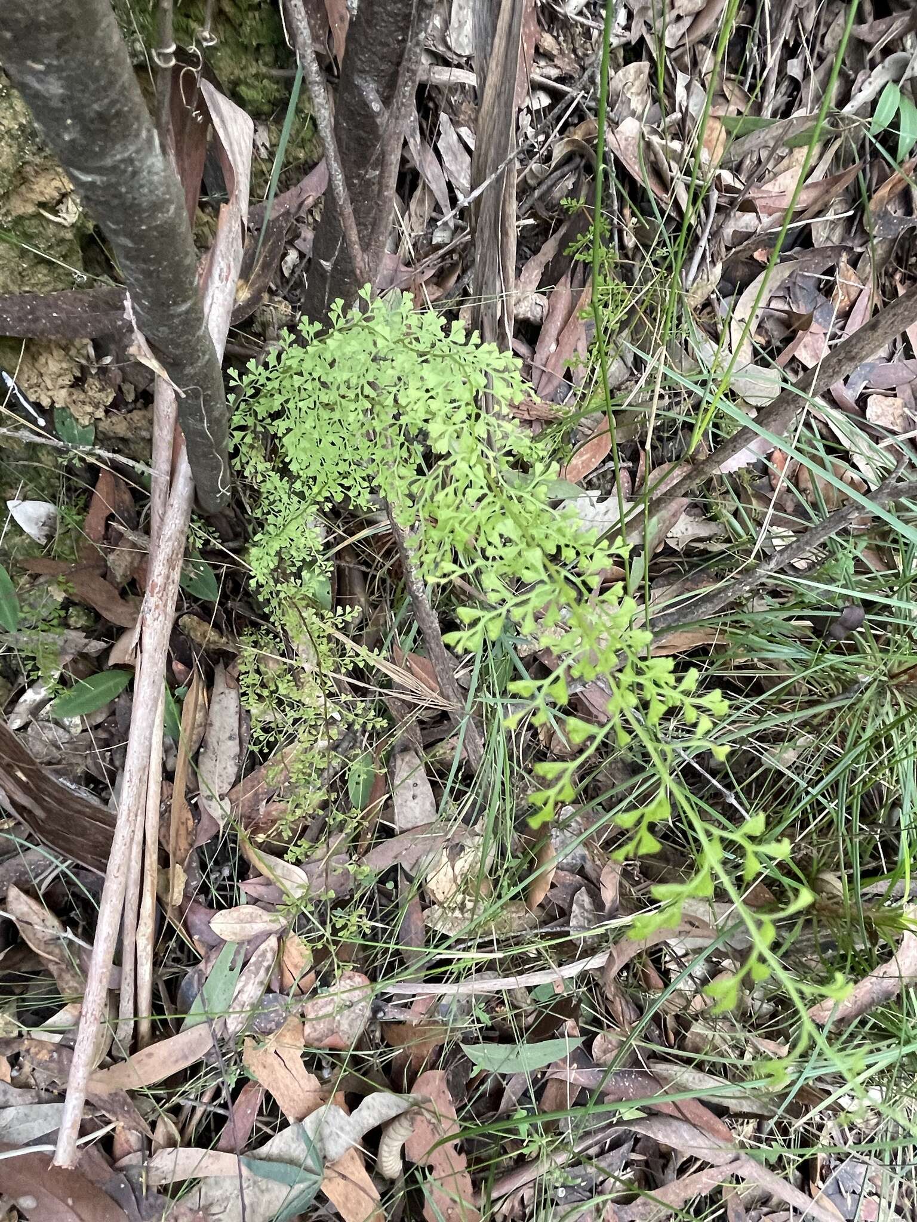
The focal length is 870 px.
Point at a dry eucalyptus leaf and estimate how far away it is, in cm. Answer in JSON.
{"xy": [285, 1071], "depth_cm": 56.6}
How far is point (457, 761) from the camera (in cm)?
61.0
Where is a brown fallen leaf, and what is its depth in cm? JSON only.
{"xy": [219, 746], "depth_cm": 61.6}
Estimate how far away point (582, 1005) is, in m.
0.61
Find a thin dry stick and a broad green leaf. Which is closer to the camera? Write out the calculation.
Thin dry stick: at (128, 804), depth ≈ 52.5 cm
Broad green leaf: at (519, 1055), depth ≈ 59.2 cm
Compare the depths: 52.5 < 59.2
Closer: thin dry stick
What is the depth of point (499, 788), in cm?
59.9
